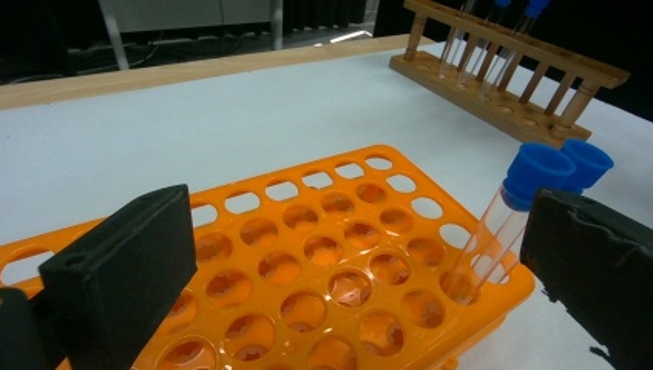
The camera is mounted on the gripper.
1. The spot at column 377, row 267 and the spot at column 436, row 250: distance? In m, please. Roughly is fine. Reply in plain English.
A string stretched from the spot at column 377, row 267 to the spot at column 436, row 250 would measure 0.03 m.
2. Does the gap between the lens and the spot at column 170, row 244 exceed 0.04 m?
Yes
3. For this image, determine the depth of the spot at column 377, row 267. In m, please. Roughly is fine. Reply in plain English.
The camera is separated from the spot at column 377, row 267 by 0.16 m.
4. What's the as-the-crow-flies distance from the spot at column 203, row 165 to the spot at column 613, row 309? In m, please. Roughly is fine. Reply in plain English.
A straight line from the spot at column 203, row 165 to the spot at column 613, row 309 would be 0.26 m long.
